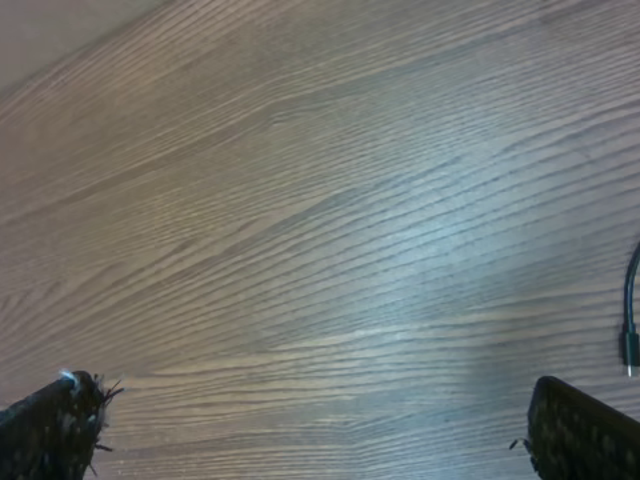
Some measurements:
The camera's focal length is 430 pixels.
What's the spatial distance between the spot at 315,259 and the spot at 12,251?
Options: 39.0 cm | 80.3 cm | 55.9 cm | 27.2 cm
39.0 cm
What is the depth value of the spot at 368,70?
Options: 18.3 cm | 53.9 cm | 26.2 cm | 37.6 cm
37.6 cm
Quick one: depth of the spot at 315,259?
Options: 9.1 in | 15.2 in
15.2 in
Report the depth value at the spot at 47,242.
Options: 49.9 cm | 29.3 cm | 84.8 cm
49.9 cm
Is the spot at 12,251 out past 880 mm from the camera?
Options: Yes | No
No
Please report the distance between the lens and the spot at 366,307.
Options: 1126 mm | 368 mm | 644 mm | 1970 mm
368 mm
